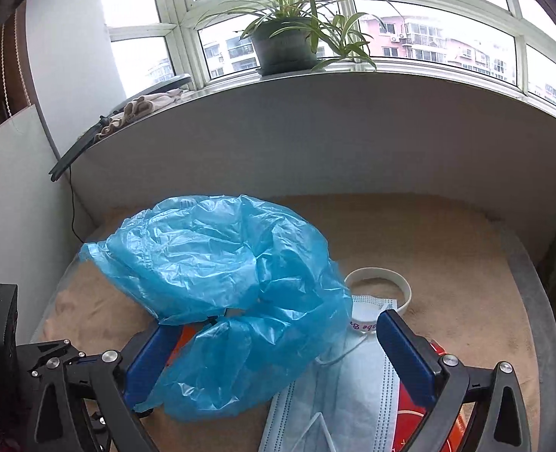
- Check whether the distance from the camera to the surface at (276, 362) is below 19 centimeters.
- yes
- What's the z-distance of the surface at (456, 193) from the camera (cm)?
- 26.2 centimeters or so.
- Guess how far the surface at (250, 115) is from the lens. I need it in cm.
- Approximately 26.7 centimeters.
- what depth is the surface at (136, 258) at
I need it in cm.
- Looks like 10.5 centimeters.
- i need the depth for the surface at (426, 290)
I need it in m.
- 0.186 meters from the camera.
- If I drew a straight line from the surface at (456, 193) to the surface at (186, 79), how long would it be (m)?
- Roughly 0.640 meters.
